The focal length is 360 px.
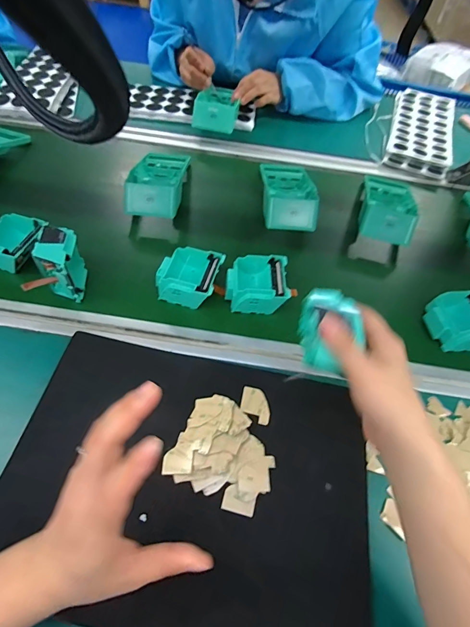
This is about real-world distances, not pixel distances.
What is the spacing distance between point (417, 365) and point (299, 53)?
2.247ft

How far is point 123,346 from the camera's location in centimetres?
41.5

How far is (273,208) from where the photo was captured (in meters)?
0.546

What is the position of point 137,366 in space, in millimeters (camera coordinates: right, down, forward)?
(-111, 60, 408)

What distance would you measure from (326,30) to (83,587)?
0.924 meters

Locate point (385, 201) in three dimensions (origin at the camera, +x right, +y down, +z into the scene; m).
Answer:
(0.260, -0.194, 0.624)

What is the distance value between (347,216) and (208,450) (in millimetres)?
443

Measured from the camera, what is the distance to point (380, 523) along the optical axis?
338 millimetres

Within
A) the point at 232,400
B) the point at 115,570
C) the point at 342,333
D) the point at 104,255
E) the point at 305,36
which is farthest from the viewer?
the point at 305,36

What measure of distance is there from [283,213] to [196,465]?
0.376 m

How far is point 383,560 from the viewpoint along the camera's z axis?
0.321 meters

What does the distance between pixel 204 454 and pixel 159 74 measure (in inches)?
34.13

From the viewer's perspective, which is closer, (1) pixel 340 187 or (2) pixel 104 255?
(2) pixel 104 255

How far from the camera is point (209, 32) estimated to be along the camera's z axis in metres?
0.769

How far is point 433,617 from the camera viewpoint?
252 mm

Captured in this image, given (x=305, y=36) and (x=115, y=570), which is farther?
(x=305, y=36)

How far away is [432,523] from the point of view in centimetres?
25.6

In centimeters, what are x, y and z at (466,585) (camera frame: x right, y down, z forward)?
(15.5, 18.2, 24.2)

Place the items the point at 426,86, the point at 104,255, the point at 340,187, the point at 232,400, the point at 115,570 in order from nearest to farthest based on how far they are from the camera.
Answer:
1. the point at 115,570
2. the point at 232,400
3. the point at 104,255
4. the point at 340,187
5. the point at 426,86

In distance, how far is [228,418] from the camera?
373 millimetres

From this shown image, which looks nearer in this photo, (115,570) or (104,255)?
(115,570)

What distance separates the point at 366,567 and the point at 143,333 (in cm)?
33.1

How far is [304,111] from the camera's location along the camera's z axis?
767 mm
